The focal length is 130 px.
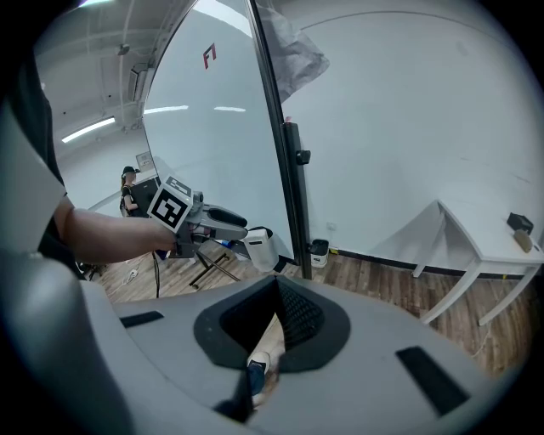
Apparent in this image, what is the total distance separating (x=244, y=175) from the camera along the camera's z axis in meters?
0.292

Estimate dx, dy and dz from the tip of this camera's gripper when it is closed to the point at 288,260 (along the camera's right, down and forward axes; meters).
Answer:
(0.047, 0.078, 0.247)

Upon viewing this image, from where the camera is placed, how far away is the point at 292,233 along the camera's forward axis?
290mm

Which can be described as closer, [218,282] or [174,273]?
[218,282]

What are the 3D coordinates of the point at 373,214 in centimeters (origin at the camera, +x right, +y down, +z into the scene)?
(85.9, -0.2, 95.4)

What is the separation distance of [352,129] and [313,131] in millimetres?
307

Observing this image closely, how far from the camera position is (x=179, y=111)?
12.21 inches

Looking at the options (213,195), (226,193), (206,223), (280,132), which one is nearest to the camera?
(280,132)

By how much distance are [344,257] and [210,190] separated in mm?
1447

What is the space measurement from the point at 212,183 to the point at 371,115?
1.073m

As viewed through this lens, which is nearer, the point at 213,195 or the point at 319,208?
the point at 213,195

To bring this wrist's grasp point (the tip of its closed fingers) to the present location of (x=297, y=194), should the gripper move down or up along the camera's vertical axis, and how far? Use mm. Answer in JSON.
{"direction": "up", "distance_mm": 89}

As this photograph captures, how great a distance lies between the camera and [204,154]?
33.9 centimetres

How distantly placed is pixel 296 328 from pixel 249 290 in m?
0.043

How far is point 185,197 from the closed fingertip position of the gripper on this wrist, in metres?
0.186

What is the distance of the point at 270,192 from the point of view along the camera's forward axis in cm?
27.3

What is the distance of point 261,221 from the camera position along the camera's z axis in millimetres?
340

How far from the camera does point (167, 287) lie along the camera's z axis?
49.48 inches

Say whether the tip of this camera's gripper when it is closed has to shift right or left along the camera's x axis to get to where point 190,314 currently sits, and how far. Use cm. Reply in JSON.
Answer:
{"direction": "left", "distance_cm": 3.6}

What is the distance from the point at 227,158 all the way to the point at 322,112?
37.41 inches

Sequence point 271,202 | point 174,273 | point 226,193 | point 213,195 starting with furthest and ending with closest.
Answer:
point 174,273 → point 213,195 → point 226,193 → point 271,202

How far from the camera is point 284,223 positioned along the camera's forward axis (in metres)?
0.296

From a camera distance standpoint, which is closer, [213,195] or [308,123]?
[213,195]

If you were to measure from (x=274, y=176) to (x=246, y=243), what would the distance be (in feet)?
0.568

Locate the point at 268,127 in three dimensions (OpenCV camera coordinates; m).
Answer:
(-0.011, -0.155, 0.202)

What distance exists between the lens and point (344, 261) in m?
1.252

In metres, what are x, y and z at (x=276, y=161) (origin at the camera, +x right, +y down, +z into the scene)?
(0.004, -0.099, 0.229)
